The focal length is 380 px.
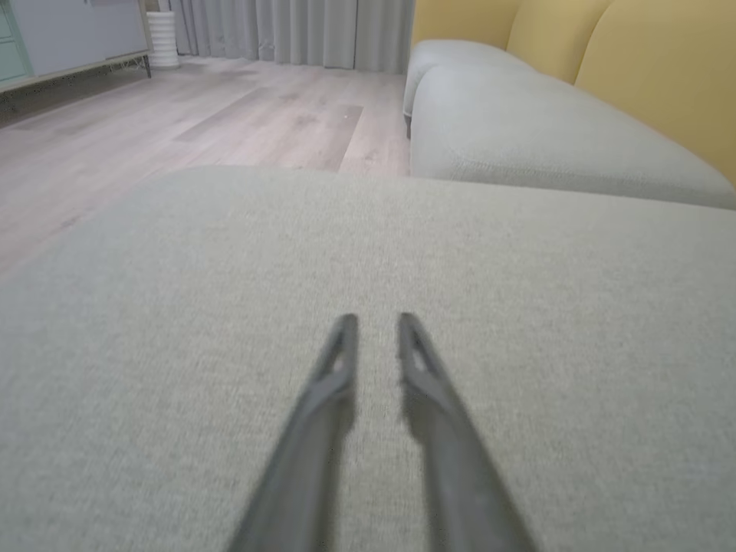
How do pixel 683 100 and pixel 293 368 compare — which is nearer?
pixel 293 368

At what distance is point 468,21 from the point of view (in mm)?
2432

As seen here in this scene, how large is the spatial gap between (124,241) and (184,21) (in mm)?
3968

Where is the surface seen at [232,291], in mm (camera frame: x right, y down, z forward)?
(-90, 11, 252)

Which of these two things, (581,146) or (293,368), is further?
(581,146)

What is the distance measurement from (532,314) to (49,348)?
295mm

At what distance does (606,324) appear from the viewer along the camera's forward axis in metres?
0.237

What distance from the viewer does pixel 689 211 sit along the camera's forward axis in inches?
15.87

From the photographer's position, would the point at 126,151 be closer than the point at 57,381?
No

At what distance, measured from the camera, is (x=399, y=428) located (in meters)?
0.180

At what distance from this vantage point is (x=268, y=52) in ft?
11.218

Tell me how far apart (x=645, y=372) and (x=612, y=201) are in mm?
269

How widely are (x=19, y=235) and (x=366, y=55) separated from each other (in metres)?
3.172

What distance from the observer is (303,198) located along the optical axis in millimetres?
374

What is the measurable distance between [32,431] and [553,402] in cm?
26.1

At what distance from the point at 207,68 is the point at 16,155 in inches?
78.00

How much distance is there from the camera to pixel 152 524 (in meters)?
0.147

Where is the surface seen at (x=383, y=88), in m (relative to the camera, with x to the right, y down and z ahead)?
(0.116, -1.364, 2.778)

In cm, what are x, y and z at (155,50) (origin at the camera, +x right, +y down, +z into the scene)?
(-153.0, -162.1, 273.8)

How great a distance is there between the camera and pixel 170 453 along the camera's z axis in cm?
16.7

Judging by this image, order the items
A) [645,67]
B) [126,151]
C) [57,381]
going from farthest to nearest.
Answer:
1. [126,151]
2. [645,67]
3. [57,381]

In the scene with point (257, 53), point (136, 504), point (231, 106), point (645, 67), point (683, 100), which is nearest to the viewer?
point (136, 504)

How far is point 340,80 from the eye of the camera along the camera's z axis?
2944 mm
